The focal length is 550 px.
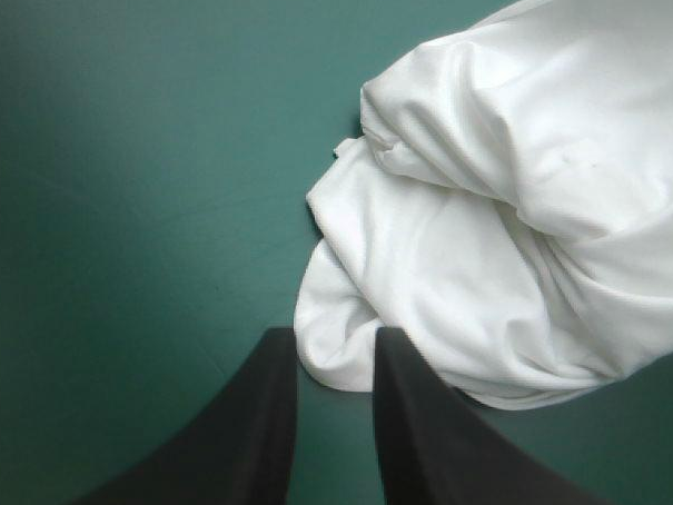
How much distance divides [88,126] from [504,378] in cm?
26.8

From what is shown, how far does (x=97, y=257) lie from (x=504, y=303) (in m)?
0.217

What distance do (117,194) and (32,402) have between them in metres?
0.116

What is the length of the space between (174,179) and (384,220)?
0.124 metres

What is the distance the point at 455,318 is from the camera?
0.894 ft

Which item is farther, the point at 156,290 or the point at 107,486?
the point at 156,290

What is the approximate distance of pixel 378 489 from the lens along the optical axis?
287 mm

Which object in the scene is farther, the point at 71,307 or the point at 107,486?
the point at 71,307

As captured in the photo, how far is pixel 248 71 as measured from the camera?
0.339m

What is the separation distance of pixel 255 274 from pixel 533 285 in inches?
5.77

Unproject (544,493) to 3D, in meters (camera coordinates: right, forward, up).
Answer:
(0.023, 0.064, -0.027)

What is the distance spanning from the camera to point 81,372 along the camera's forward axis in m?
0.289

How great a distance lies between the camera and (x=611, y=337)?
25.4 cm

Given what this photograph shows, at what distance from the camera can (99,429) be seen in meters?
0.284

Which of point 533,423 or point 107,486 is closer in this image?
point 107,486

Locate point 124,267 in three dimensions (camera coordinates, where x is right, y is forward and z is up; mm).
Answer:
(-116, 304, -8)

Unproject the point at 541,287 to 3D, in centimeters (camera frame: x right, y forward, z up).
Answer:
(10.3, 27.9, -1.7)

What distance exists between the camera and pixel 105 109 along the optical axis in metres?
0.325

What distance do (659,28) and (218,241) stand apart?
0.889ft

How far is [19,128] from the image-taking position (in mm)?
318

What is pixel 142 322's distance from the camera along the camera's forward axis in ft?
0.977
